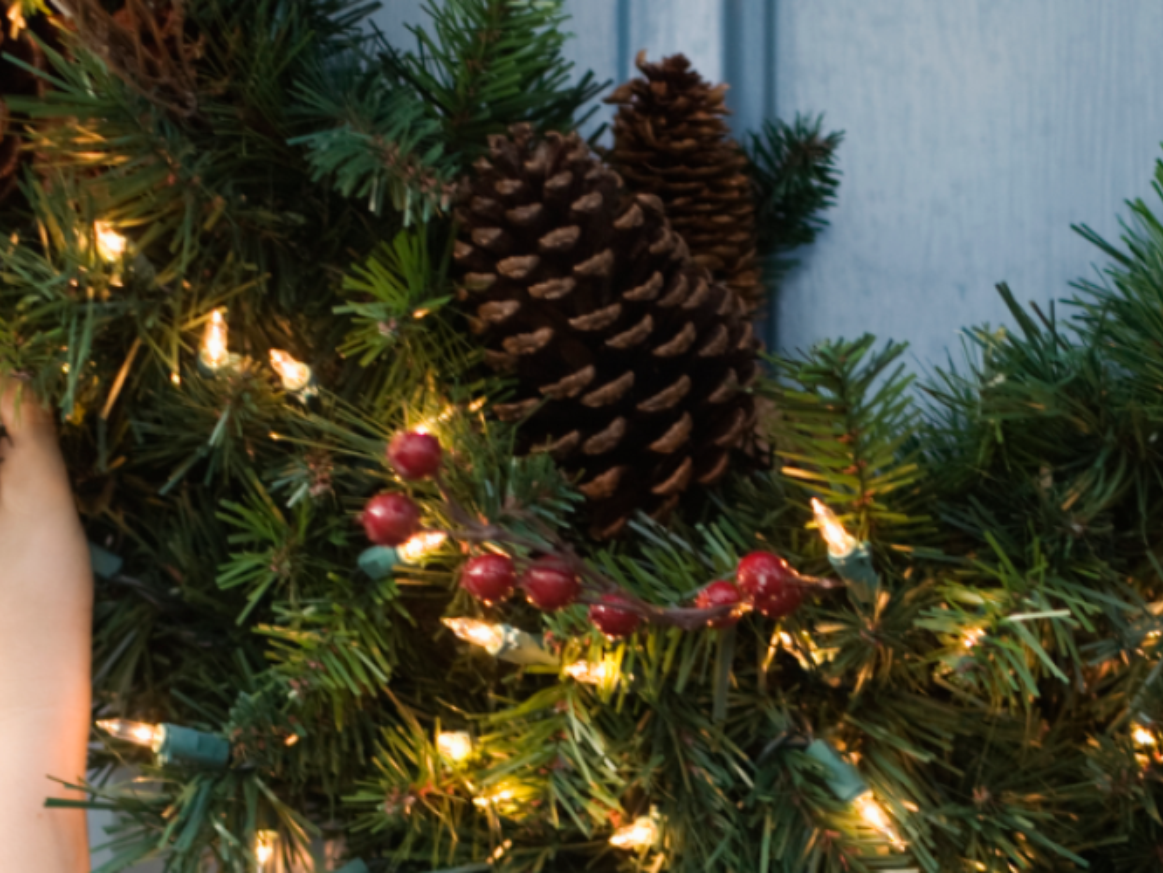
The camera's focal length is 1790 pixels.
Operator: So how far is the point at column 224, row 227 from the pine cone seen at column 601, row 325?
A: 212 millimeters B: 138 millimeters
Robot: B
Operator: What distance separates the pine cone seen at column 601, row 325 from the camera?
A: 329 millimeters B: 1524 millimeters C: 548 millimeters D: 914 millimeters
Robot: C
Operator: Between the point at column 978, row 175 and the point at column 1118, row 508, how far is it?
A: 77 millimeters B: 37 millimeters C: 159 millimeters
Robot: C
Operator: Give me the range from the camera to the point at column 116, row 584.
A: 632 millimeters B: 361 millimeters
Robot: A
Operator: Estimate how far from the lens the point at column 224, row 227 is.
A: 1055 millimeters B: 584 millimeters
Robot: B
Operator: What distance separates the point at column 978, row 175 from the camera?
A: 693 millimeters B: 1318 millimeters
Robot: A
